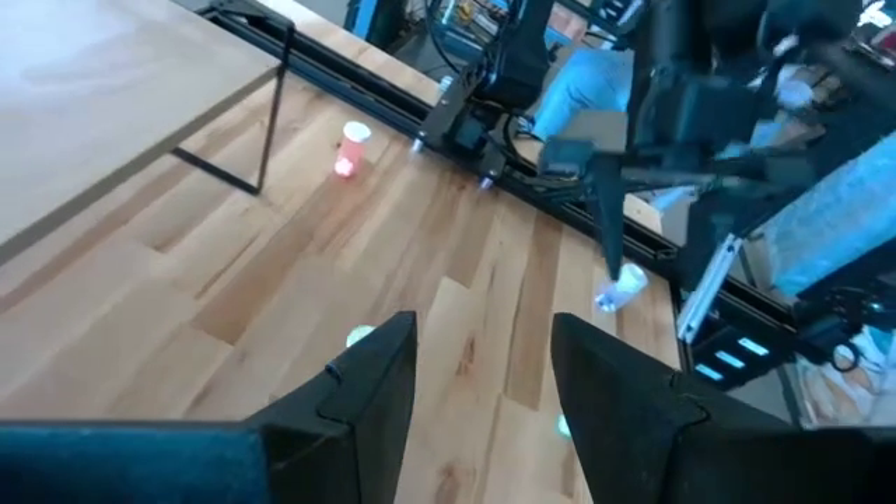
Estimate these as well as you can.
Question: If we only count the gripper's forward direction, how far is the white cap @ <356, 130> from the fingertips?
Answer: approximately 0.406m

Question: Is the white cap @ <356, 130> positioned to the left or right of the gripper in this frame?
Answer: left

